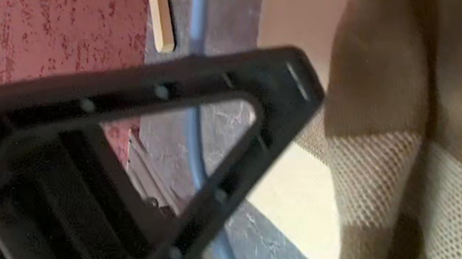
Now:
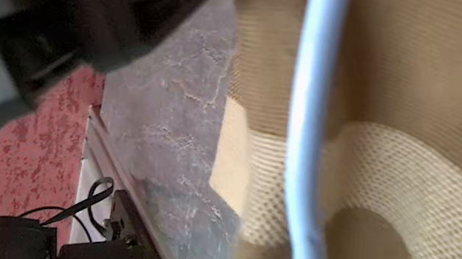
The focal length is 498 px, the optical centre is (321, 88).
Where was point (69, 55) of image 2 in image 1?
moved
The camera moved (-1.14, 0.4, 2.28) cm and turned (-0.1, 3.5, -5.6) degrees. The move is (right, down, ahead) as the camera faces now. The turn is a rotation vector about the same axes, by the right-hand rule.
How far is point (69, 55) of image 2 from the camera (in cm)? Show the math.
Match in image 1: it moved, so can't triangulate
Depth ≈ 12.6 cm
